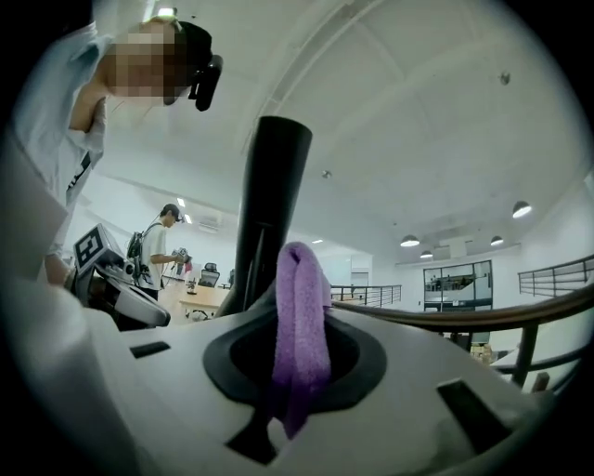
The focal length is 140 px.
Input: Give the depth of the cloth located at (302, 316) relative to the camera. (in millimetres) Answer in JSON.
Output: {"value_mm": 71}
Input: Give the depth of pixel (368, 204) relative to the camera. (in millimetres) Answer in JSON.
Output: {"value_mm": 3573}
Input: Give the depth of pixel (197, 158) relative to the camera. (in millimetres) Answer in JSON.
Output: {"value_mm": 2120}
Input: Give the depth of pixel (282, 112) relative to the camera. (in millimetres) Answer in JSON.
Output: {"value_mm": 1890}
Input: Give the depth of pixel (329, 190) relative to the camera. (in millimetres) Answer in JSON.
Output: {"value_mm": 3474}
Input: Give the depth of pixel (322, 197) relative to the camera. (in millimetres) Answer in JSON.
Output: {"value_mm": 3448}
